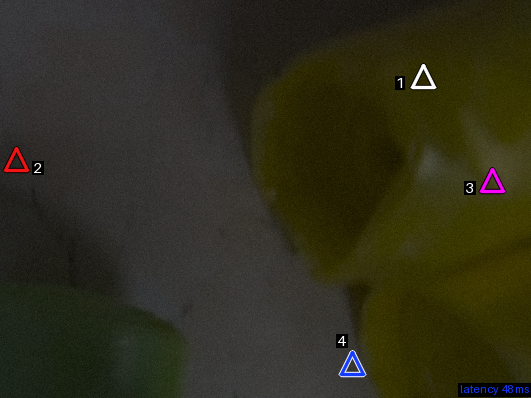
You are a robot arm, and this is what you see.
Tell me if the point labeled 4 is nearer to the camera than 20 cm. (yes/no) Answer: yes
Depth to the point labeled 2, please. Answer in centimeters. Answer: roughly 12.1 cm
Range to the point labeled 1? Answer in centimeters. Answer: roughly 10.8 cm
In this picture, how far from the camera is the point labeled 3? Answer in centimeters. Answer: roughly 11.0 cm
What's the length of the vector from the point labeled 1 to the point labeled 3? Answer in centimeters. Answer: roughly 2.0 cm
